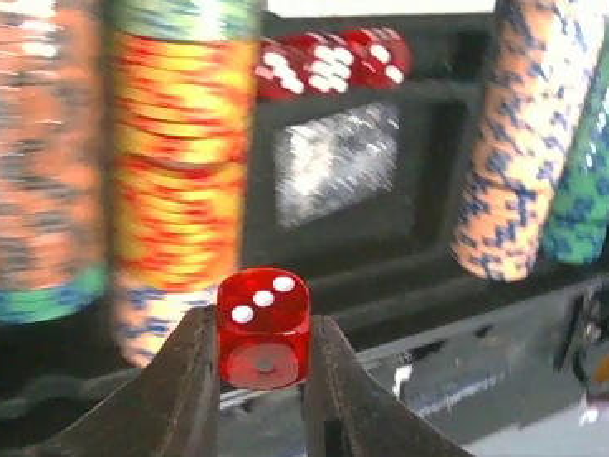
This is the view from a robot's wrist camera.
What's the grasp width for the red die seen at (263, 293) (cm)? 1.7 cm
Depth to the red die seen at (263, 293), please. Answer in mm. 139 mm
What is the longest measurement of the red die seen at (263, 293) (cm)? 2.4 cm
